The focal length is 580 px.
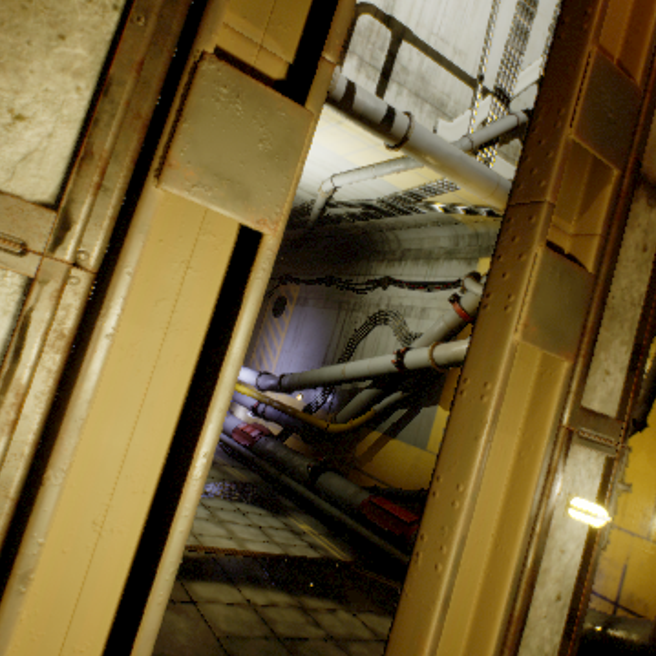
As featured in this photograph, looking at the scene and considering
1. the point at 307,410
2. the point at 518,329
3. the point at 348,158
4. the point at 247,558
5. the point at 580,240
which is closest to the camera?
the point at 518,329

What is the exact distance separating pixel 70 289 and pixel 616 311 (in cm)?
281

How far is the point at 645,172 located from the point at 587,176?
42cm

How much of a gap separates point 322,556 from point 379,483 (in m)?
4.14

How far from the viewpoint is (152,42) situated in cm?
188

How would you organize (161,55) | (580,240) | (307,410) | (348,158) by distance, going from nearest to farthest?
(161,55), (580,240), (348,158), (307,410)

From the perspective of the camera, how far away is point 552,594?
3160 mm

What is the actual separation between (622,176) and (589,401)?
48.4 inches

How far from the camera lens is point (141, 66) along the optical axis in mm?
1810

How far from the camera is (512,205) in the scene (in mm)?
2947

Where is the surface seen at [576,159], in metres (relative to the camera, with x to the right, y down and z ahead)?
(1.33, -0.90, 3.12)

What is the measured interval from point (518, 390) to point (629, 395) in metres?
0.77

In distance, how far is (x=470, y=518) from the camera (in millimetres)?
2683

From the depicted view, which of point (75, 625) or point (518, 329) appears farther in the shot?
point (518, 329)

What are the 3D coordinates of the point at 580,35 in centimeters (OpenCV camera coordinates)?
(127, -147, 290)

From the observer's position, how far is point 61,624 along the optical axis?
1969 mm

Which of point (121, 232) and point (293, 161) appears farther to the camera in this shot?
point (293, 161)

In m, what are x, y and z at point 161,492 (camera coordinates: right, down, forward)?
(-0.59, 0.59, 2.11)

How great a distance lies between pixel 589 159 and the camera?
317cm

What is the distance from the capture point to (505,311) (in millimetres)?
2787

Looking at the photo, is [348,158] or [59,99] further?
[348,158]

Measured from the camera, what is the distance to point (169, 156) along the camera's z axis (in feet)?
6.01

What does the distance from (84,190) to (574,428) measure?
2569 millimetres
